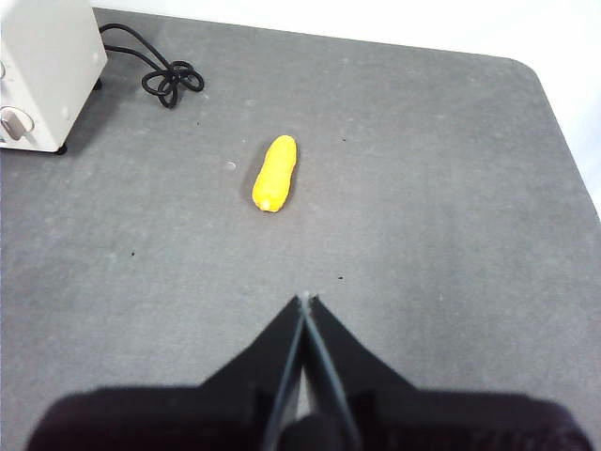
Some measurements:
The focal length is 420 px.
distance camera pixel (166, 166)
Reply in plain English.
Roughly 58.0 cm.
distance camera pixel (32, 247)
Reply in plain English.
Roughly 48.6 cm.
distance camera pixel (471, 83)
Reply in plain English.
Roughly 77.4 cm.
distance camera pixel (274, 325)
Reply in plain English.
Roughly 10.6 cm.
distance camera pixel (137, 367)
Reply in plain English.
Roughly 42.3 cm.
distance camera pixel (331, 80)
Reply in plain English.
Roughly 73.4 cm.
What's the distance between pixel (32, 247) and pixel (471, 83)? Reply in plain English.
approx 73.4 cm
